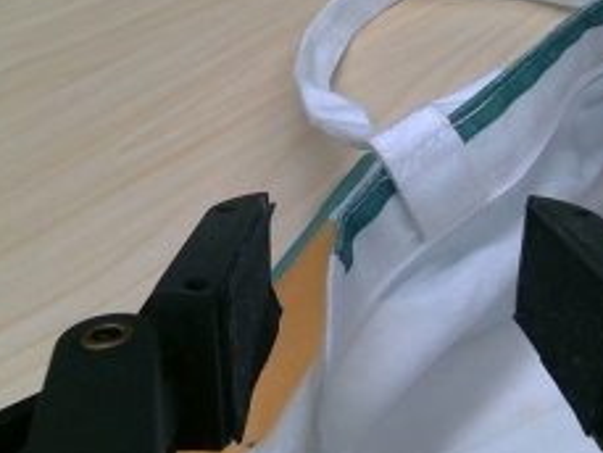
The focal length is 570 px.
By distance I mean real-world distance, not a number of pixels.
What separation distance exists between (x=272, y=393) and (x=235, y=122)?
0.458 ft

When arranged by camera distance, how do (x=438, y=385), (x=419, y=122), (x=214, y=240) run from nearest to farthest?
(x=214, y=240), (x=419, y=122), (x=438, y=385)

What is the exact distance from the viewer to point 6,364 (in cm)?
24.3

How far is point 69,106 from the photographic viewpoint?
314 millimetres

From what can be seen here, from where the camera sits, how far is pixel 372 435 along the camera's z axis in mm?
206

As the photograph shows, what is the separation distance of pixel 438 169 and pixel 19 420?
0.392ft

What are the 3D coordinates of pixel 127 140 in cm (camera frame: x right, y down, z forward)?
(-8.6, -4.3, 29.7)

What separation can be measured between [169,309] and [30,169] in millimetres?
249

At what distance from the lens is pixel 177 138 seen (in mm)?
294

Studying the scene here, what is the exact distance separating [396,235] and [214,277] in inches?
3.54

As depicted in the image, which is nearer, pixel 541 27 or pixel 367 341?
pixel 367 341

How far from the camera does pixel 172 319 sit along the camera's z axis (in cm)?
7.8

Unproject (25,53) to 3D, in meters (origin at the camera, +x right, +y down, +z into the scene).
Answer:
(-0.155, -0.097, 0.340)

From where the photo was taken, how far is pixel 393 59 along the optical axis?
30.5 cm

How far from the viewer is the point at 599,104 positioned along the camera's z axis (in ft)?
0.692

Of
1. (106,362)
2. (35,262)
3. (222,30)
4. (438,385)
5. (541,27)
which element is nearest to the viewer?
(106,362)

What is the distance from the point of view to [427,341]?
0.168m

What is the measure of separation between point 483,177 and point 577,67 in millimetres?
58

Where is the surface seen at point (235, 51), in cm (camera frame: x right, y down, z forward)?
(-3.5, -9.6, 32.2)

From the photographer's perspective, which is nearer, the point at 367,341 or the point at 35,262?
the point at 367,341

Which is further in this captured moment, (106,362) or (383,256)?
(383,256)

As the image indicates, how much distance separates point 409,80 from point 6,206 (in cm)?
20.7

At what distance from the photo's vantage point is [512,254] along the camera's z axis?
179mm
